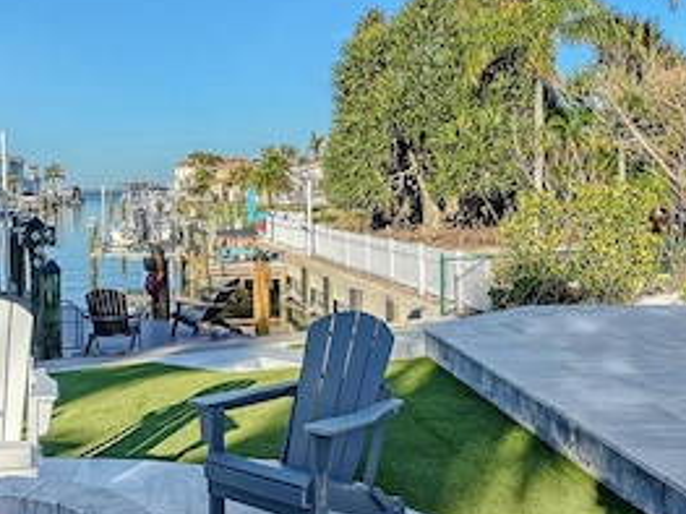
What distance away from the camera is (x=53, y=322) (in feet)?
30.4

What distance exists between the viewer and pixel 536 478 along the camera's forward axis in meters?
4.85

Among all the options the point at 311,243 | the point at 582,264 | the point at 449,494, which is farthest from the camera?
the point at 311,243

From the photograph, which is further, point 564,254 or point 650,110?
point 650,110

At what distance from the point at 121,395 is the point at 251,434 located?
66.1 inches

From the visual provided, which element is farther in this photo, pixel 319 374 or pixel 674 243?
pixel 674 243

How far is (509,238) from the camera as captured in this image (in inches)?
439

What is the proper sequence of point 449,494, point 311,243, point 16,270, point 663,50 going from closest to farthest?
point 449,494 < point 16,270 < point 663,50 < point 311,243

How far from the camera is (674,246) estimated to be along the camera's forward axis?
11.6m

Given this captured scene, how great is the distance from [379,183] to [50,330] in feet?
54.9

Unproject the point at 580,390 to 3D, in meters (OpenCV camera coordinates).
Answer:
(1.59, 0.91, 5.92)

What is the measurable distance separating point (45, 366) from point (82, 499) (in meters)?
5.56

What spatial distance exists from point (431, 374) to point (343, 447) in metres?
3.97

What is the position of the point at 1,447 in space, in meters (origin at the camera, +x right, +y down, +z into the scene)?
(-1.51, 0.85, 3.34)

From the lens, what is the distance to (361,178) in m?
25.1

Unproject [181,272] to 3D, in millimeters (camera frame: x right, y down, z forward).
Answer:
(-6792, 665, 32101)

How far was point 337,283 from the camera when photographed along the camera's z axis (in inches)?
759

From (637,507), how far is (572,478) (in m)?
0.53

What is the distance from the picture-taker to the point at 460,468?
196 inches

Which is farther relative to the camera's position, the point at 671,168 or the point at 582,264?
the point at 671,168

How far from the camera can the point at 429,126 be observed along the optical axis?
2388cm

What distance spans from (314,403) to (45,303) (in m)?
6.65

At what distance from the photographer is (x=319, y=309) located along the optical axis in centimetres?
2111
